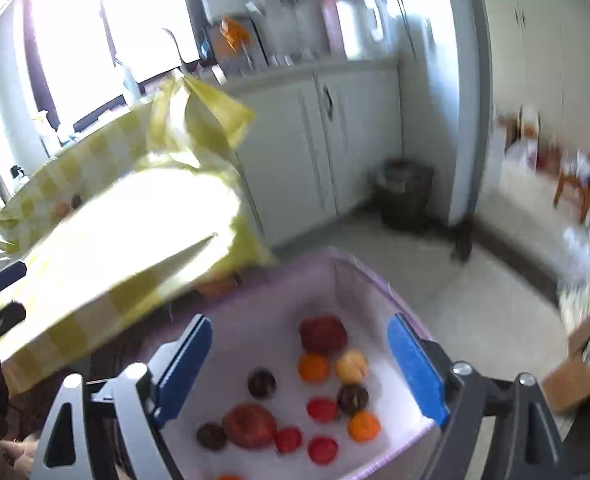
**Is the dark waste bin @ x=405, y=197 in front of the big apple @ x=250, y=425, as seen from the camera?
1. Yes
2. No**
2.

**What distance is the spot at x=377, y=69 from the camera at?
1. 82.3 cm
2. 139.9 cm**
1.

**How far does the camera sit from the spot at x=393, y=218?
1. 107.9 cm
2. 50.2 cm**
1.

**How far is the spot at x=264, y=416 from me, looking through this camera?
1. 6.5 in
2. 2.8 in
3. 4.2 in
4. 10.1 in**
4.

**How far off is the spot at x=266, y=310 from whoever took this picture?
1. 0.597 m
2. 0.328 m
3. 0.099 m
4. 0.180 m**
2.

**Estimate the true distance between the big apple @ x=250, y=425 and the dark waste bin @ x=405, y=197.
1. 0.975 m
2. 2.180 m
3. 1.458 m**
1.

